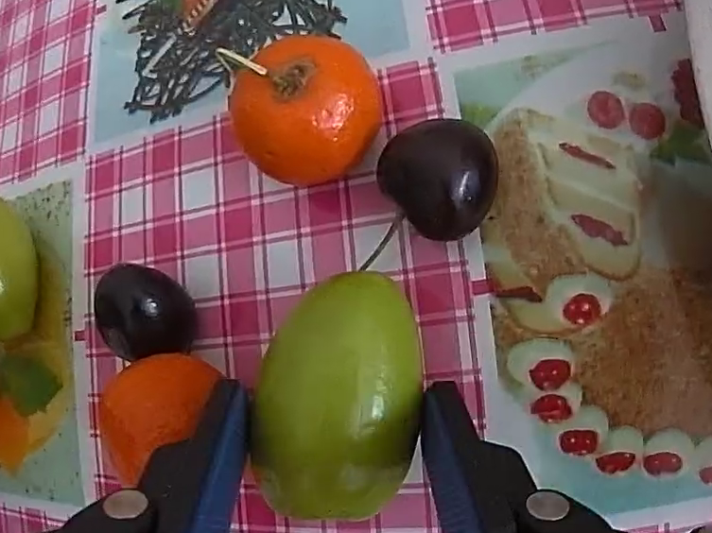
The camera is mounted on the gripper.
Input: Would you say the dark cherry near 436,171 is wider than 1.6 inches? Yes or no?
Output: No
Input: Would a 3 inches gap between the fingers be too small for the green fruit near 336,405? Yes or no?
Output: No
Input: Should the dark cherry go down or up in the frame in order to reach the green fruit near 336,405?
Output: down
